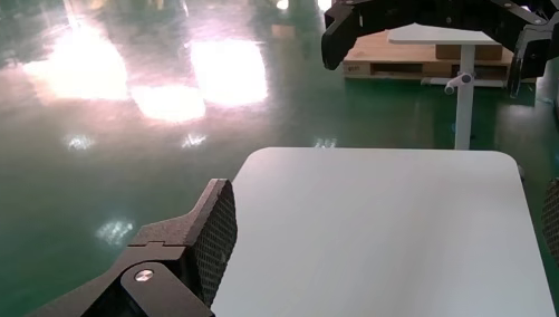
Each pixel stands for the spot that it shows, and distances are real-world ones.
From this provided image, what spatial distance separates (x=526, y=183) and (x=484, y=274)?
100.2 centimetres

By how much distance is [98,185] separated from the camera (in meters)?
2.052

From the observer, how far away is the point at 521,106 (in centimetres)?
196.9

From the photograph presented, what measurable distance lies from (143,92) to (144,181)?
35.30 inches

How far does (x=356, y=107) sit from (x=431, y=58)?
448mm

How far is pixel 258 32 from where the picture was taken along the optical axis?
3.497 meters

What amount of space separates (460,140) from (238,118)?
3.795 feet

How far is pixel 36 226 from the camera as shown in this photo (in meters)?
1.871

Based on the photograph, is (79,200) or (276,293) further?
(79,200)

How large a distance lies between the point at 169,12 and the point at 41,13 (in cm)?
107.4

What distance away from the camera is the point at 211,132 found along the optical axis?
7.677 ft

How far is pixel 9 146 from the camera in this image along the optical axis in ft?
7.907

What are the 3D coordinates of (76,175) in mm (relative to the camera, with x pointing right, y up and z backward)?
(-824, -72, -2136)

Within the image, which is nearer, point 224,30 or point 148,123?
point 148,123

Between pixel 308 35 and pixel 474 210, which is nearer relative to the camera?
pixel 474 210

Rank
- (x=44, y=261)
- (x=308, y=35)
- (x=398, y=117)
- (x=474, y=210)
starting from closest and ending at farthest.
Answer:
(x=474, y=210) < (x=44, y=261) < (x=398, y=117) < (x=308, y=35)

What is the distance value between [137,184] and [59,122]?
0.814 metres

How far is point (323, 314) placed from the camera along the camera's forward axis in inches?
25.70

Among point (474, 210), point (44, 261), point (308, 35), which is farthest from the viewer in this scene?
point (308, 35)

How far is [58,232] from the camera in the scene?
1822 mm

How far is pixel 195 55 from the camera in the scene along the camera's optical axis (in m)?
3.218

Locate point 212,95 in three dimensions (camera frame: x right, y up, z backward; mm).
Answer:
(-345, 336, -2675)

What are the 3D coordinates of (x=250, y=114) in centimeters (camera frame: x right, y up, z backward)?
(-13.4, 21.7, -245.0)
